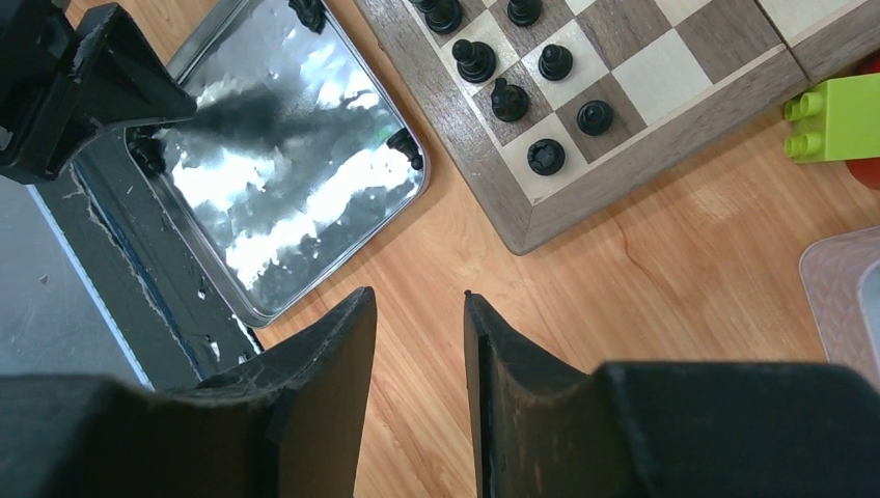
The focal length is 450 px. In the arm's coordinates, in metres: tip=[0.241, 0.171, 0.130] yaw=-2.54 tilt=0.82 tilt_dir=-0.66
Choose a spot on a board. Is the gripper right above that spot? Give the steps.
Board: at (686, 61)
Where the gripper would land: (489, 256)
Offset right in the picture ≈ 0.094 m
Offset up in the picture ≈ 0.092 m
Picture right, in the arm's axes = (cos(yaw), sin(yaw)) = (cos(-2.54), sin(-2.54)) = (-0.824, -0.566)
Picture up, in the arm's axes = (-sin(yaw), cos(yaw)) = (0.566, -0.824)
Move = offset right × picture right + offset up × picture up = 0.094 × (-0.824, -0.566) + 0.092 × (0.566, -0.824) = (-0.025, -0.129) m
Target = tip + move = (0.241, 0.171) + (-0.025, -0.129) = (0.216, 0.042) m
Distance to move = √((-0.025)² + (-0.129)²) = 0.131 m
Lined up (within 0.02 m)? 0.131 ≥ 0.02, so no
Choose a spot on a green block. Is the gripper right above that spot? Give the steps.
Green block: at (832, 113)
Where the gripper would land: (489, 256)
Offset right in the picture ≈ 0.144 m
Offset up in the picture ≈ 0.066 m
Picture right, in the arm's axes = (cos(yaw), sin(yaw)) = (cos(-2.54), sin(-2.54)) = (-0.824, -0.566)
Picture up, in the arm's axes = (-sin(yaw), cos(yaw)) = (0.566, -0.824)
Move = offset right × picture right + offset up × picture up = 0.144 × (-0.824, -0.566) + 0.066 × (0.566, -0.824) = (-0.081, -0.136) m
Target = tip + move = (0.241, 0.171) + (-0.081, -0.136) = (0.160, 0.035) m
Distance to move = √((-0.081)² + (-0.136)²) = 0.158 m
Lined up (within 0.02 m)? 0.158 ≥ 0.02, so no
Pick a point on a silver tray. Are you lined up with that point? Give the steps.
Silver tray: at (285, 184)
Where the gripper would land: (489, 256)
Offset right in the picture ≈ -0.137 m
Offset up in the picture ≈ 0.044 m
Picture right, in the arm's axes = (cos(yaw), sin(yaw)) = (cos(-2.54), sin(-2.54)) = (-0.824, -0.566)
Picture up, in the arm's axes = (-sin(yaw), cos(yaw)) = (0.566, -0.824)
Move = offset right × picture right + offset up × picture up = -0.137 × (-0.824, -0.566) + 0.044 × (0.566, -0.824) = (0.138, 0.041) m
Target = tip + move = (0.241, 0.171) + (0.138, 0.041) = (0.379, 0.212) m
Distance to move = √(0.138² + 0.041²) = 0.144 m
Lined up (within 0.02 m)? 0.144 ≥ 0.02, so no
